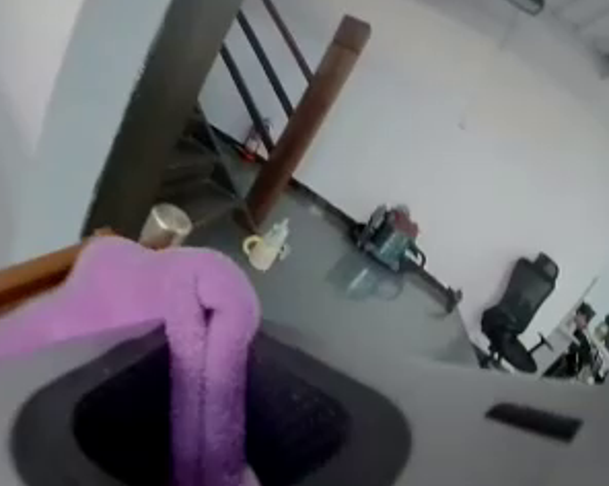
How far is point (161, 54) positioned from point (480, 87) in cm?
291.4

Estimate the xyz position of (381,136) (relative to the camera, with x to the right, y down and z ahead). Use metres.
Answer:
(0.696, -0.882, 2.661)

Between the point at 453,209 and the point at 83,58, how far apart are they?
2.995 meters

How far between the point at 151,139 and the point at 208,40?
0.507 ft

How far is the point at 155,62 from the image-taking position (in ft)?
0.894

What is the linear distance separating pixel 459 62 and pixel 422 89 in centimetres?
39.8

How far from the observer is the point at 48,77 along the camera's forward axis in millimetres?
179

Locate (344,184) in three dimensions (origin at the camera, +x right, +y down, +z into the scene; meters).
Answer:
(0.370, -0.515, 2.844)

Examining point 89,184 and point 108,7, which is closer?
point 108,7

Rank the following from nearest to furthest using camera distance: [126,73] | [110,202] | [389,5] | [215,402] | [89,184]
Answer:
[215,402], [126,73], [89,184], [110,202], [389,5]

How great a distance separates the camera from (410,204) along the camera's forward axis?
2825 mm

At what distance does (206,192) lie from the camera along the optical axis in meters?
1.515

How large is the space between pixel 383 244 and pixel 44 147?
7.934 feet

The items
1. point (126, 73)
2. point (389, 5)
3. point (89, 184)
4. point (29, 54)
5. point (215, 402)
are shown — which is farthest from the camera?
point (389, 5)

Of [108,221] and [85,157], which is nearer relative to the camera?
[85,157]

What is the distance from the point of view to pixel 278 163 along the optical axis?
1581 mm

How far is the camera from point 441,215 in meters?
2.813

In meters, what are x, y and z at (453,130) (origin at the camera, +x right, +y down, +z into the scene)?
(1.309, -0.883, 2.571)

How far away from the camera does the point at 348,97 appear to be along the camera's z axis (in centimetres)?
257.4

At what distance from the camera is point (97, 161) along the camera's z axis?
0.962ft

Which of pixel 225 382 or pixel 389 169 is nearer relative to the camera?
pixel 225 382

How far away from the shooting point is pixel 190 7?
261mm

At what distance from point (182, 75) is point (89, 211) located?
0.720 feet
